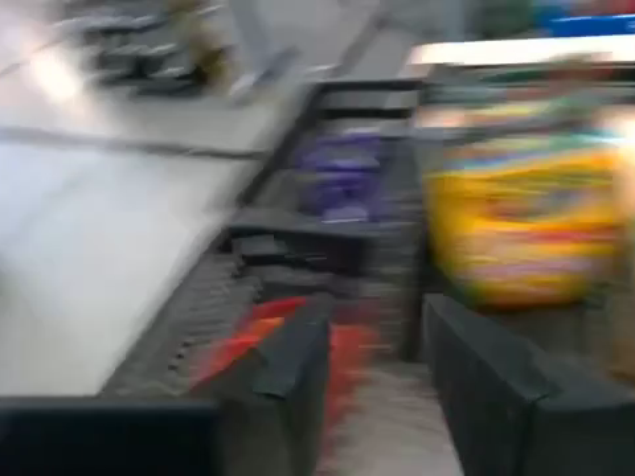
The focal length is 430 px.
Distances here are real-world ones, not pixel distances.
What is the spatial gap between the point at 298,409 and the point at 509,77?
64.5cm

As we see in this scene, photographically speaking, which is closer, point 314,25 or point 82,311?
point 82,311

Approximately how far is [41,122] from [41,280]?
1.740m

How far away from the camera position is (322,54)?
2749 millimetres

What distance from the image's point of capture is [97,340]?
1628 mm

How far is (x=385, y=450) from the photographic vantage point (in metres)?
0.330

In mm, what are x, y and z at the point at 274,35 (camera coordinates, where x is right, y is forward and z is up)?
(-309, 3147, 1480)

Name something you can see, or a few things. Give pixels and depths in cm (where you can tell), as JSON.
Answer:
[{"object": "box", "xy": [516, 213], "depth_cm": 18.5}, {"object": "red bands", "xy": [348, 362]}]

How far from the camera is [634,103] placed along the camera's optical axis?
20.11 inches

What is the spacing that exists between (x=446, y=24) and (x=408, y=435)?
2.185 meters

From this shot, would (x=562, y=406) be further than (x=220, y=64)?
No

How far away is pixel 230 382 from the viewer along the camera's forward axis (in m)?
0.065

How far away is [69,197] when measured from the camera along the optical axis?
2.393 m

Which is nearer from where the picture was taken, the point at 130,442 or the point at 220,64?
the point at 130,442

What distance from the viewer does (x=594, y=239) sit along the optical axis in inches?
7.47

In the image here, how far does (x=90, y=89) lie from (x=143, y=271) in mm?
2237

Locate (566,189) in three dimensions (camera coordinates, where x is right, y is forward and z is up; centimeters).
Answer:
(10.5, 17.4, 2.0)

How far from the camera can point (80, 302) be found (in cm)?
180.0
